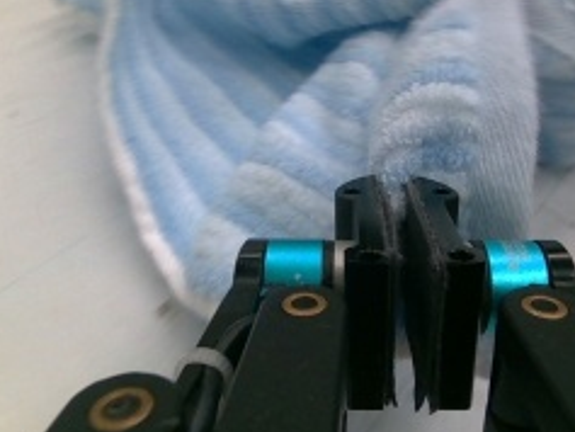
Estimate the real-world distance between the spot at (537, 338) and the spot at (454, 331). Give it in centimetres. 1.6 centimeters.
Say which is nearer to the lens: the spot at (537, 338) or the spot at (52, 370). The spot at (537, 338).
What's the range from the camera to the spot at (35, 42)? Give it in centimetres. 24.7 centimeters.
